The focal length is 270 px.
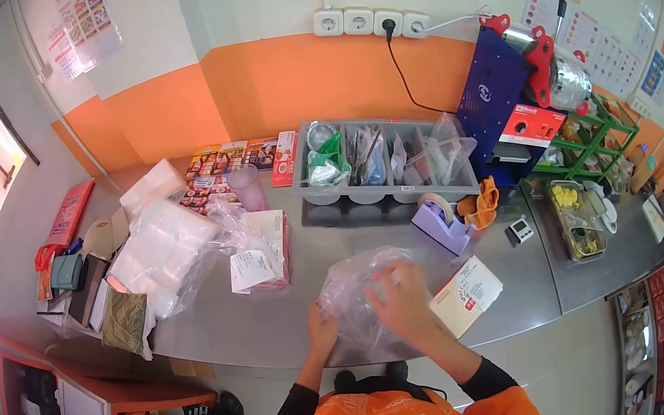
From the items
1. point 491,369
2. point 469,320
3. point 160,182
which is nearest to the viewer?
point 491,369

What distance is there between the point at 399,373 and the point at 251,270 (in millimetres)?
1010

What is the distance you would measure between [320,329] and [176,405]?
1.021m

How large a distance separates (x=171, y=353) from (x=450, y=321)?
2.469ft

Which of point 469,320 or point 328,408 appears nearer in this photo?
point 328,408

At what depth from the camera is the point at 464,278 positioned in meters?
0.535

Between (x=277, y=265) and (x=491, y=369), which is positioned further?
(x=277, y=265)

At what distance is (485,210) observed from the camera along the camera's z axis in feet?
2.229

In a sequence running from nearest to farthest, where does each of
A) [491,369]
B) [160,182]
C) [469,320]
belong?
[491,369] < [469,320] < [160,182]

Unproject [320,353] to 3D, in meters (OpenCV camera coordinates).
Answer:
(-0.020, 0.258, 0.422)

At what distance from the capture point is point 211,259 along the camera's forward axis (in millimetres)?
665

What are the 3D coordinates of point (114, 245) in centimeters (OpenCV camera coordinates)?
(-74.6, 11.8, 67.9)

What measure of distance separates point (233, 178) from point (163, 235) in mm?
302

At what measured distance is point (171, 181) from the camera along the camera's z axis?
768 mm

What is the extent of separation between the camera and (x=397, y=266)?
15.00 inches

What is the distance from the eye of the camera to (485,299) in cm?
50.3

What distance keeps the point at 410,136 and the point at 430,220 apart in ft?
1.012

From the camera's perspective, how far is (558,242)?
656mm

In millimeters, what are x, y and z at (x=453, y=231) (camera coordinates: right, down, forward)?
(307, 58, 622)

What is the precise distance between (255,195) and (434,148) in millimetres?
545

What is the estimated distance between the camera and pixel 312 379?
401 mm

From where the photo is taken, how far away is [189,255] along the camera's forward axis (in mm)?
654
